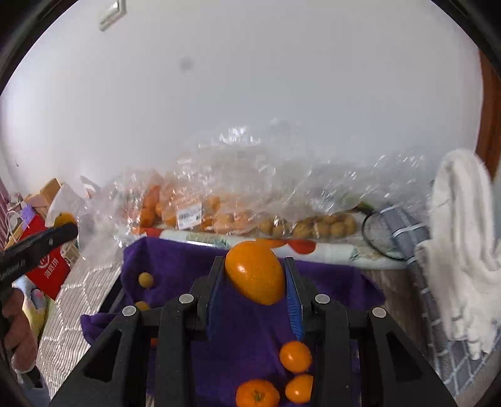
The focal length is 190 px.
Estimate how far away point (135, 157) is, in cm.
39.4
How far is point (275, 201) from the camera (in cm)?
28.1
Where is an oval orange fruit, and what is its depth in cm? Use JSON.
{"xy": [255, 275], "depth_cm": 10.0}
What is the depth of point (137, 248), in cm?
27.0
